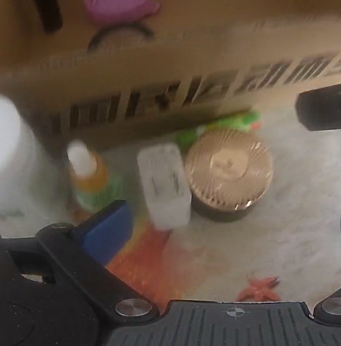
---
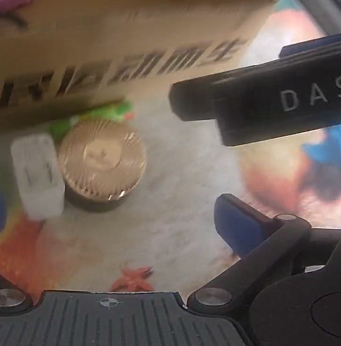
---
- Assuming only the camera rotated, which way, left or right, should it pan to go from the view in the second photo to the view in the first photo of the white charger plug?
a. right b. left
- b
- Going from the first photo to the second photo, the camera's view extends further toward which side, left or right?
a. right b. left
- a
